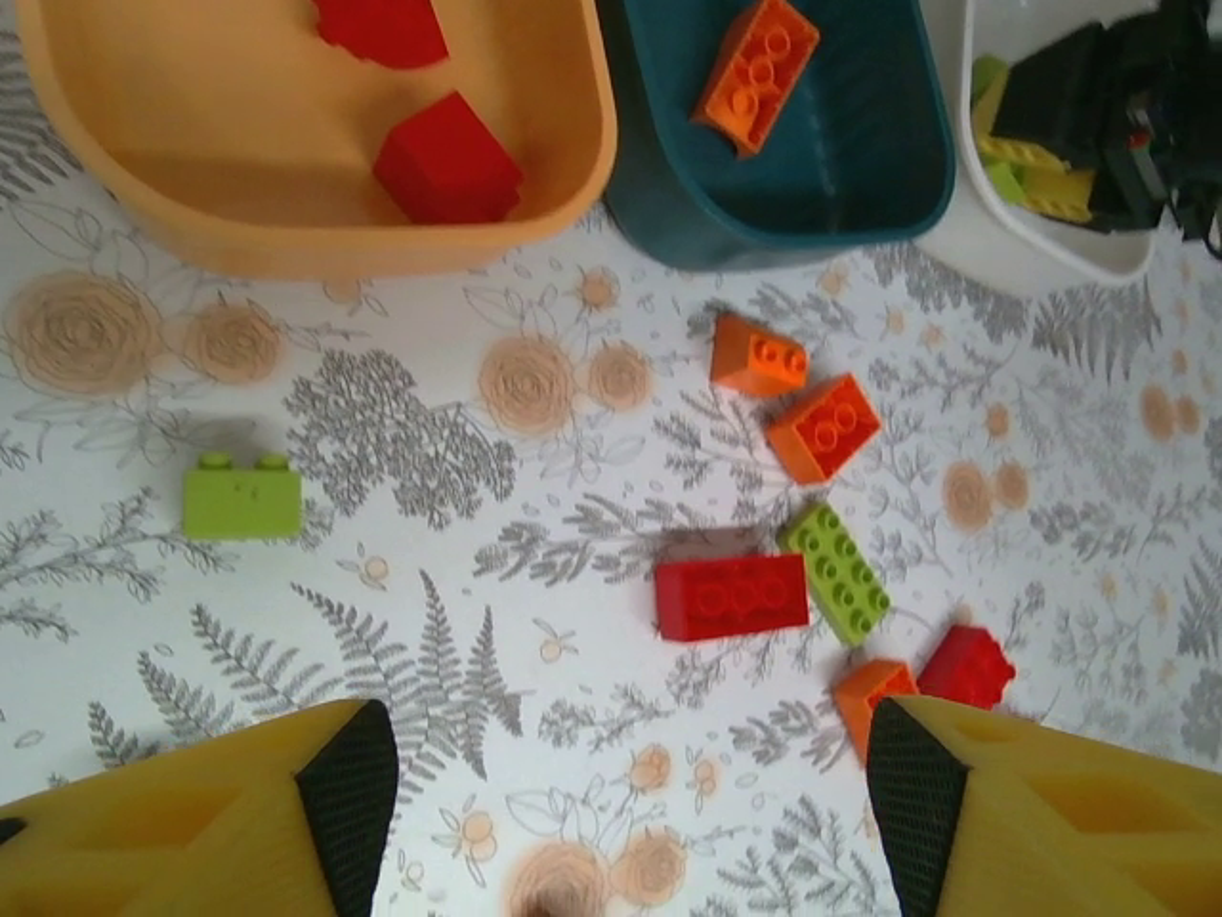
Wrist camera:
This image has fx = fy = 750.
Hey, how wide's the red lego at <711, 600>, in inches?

Around 1.2 in.

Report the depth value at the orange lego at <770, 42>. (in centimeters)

Around 34.4 cm.

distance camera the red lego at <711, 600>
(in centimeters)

Around 29.8 cm.

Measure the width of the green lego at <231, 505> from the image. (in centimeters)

Around 2.0 cm.

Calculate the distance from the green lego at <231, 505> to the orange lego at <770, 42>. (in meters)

Around 0.306 m.

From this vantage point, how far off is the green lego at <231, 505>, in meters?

Around 0.215 m.

